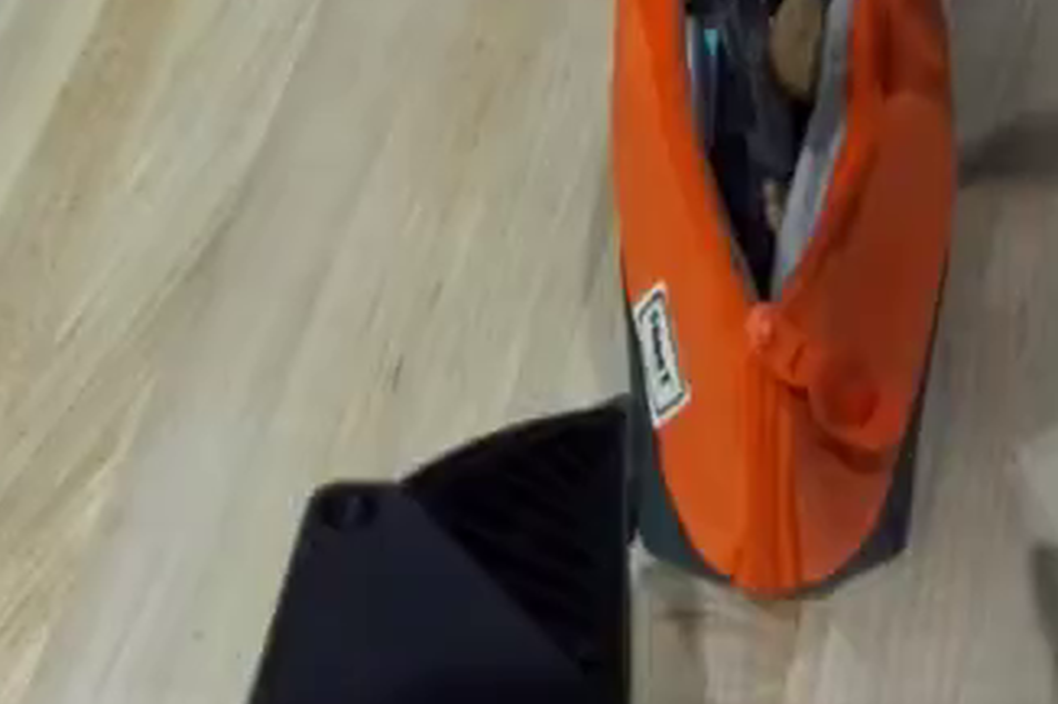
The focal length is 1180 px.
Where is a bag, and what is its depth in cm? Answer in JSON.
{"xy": [787, 339], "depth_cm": 27.0}
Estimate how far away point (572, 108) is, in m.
0.42
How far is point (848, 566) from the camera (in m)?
0.34
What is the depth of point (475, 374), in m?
0.39
